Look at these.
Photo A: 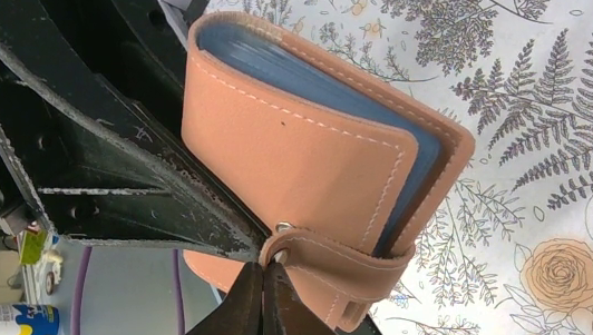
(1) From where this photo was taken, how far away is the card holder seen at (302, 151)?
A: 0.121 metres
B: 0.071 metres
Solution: A
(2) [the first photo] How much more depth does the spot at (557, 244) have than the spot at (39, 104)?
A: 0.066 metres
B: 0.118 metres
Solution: B
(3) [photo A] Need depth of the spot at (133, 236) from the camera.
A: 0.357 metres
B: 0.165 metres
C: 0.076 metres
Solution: B
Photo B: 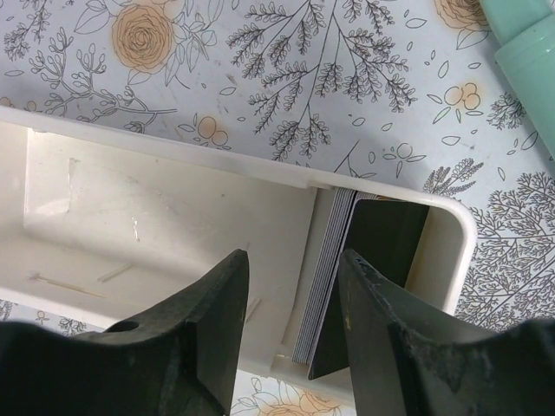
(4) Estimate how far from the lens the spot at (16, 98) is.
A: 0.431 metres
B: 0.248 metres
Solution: B
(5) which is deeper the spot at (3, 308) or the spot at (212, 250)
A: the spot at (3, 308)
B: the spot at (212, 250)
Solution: A
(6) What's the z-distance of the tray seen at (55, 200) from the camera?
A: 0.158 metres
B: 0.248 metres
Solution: B
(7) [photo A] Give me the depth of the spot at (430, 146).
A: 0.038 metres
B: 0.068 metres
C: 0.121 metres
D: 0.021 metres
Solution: C
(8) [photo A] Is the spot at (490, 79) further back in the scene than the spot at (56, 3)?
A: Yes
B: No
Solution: A
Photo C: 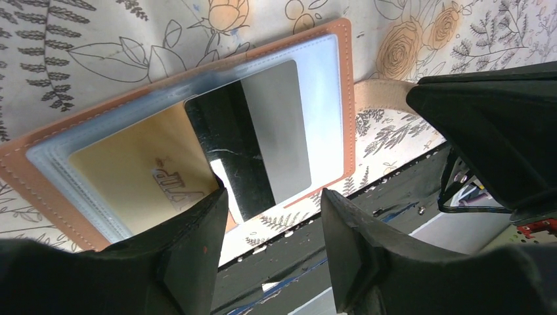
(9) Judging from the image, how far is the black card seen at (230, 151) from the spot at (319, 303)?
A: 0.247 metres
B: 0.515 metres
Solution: A
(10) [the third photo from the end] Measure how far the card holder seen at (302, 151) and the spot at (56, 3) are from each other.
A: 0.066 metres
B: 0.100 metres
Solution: B
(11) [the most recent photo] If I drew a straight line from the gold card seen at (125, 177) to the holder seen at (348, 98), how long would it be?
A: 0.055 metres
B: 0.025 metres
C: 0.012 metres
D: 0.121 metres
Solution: D
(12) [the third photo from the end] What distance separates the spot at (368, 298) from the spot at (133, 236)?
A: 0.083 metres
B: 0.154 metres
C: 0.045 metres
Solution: A
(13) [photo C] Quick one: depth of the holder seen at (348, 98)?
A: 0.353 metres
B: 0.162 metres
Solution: B
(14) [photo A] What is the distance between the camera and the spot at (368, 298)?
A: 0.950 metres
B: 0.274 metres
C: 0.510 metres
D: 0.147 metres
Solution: D
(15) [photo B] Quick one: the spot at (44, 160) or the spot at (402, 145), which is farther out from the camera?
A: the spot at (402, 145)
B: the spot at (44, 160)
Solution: B
